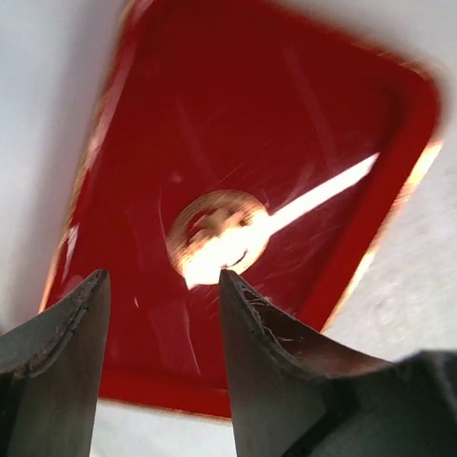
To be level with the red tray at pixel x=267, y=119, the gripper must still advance 9.9 cm.
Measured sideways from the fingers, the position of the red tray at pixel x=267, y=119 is 5.3 cm to the right.
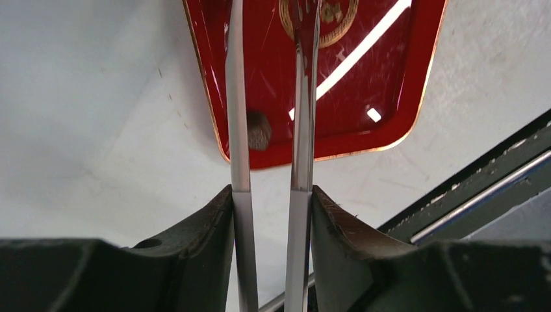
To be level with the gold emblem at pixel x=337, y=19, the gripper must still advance 11.8 cm.
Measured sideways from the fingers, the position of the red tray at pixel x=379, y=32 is 7.9 cm to the right.
